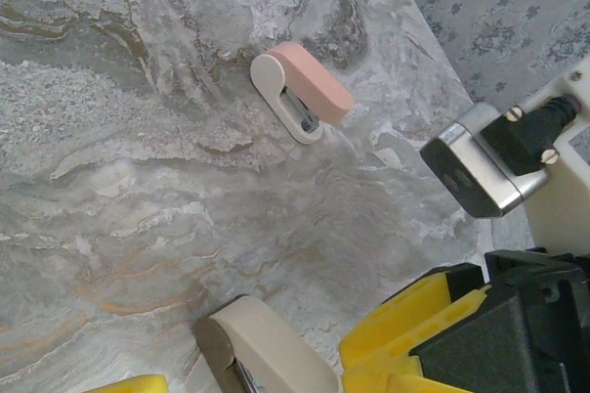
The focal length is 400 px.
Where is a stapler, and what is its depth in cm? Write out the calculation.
Pixel: (303, 94)
Endpoints: (269, 50), (327, 122)
Size in pixels = √((327 − 269)² + (122 − 50)²) = 92 px
Real size ≈ 5.7 cm
Distance = focal length × real size / size in pixels = 400 × 5.7 / 92 = 24.8 cm
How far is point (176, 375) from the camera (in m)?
0.19
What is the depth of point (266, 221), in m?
0.24
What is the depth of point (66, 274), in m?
0.17
